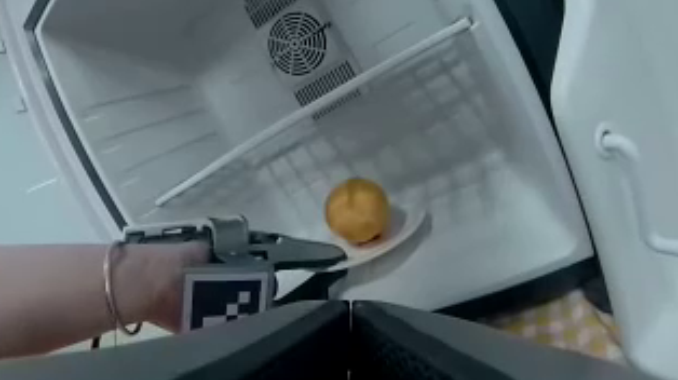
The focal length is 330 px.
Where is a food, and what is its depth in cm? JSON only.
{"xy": [355, 210], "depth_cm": 34.8}
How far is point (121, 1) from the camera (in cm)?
31.7
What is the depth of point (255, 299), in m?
0.209
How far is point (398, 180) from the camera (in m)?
0.439
